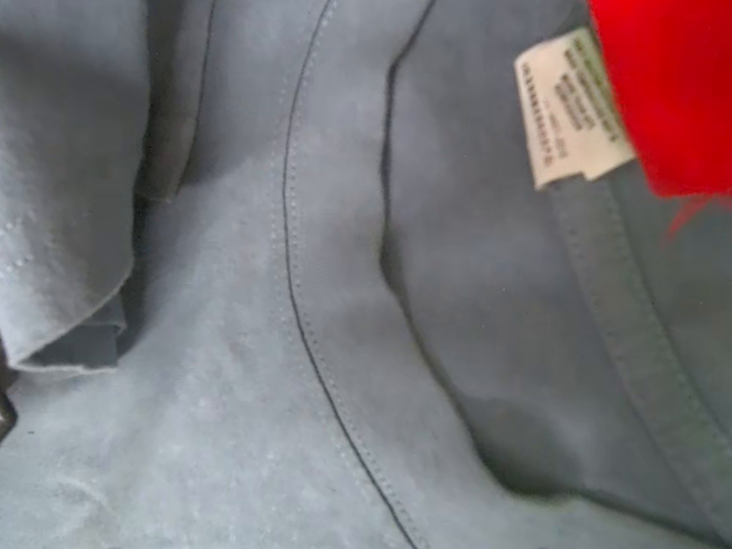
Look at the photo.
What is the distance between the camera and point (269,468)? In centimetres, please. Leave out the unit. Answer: 14.7
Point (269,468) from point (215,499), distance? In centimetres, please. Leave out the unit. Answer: 2.0
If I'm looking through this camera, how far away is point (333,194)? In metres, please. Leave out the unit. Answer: 0.138
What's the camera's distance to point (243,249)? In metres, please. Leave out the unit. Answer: 0.148
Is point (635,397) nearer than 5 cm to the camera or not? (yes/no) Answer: no
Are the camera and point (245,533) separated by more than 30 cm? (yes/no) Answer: no
